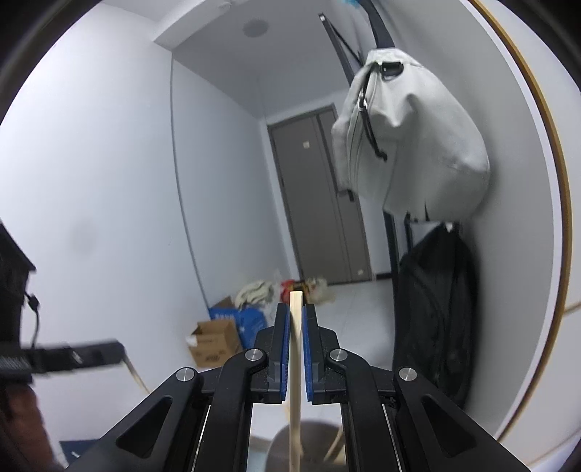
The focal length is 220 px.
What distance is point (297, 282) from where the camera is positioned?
205.7 centimetres

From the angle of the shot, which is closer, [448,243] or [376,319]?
[448,243]

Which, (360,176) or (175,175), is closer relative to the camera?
(360,176)

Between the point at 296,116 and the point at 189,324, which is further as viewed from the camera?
the point at 296,116

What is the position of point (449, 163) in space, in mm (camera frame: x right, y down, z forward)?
(176, -103, 202)

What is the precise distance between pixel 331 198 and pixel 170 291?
6.127ft

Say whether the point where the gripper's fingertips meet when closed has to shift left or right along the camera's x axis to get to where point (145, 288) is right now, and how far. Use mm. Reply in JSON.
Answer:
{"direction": "left", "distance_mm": 791}

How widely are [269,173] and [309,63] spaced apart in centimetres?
147.7

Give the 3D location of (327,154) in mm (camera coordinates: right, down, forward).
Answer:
(336, -1074, 2288)

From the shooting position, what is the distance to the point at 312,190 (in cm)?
245.2

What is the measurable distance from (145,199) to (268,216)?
1.461 meters

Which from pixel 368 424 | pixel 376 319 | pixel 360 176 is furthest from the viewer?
pixel 376 319

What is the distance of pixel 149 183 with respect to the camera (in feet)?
3.411

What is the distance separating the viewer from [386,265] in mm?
2322

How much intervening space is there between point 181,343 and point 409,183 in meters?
1.324

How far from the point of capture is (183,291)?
1206 mm

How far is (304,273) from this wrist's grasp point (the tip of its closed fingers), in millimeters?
2603

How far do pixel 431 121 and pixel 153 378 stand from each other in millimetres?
1382

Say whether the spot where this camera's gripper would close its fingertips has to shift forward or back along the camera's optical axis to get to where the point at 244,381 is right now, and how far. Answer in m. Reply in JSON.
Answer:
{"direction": "back", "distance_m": 0.065}

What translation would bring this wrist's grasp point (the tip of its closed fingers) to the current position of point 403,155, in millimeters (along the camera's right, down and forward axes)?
(133, -157, 111)

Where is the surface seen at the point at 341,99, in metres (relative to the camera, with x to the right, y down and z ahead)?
(0.497, -1.712, 2.058)

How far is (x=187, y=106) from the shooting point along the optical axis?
1.319 meters

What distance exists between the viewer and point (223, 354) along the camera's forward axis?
106.0 cm

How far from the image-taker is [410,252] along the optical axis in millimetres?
410

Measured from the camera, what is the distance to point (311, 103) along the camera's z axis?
7.199 feet

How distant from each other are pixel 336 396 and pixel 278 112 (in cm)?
289.4

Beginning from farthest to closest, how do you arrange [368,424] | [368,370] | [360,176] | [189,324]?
[189,324] → [360,176] → [368,370] → [368,424]
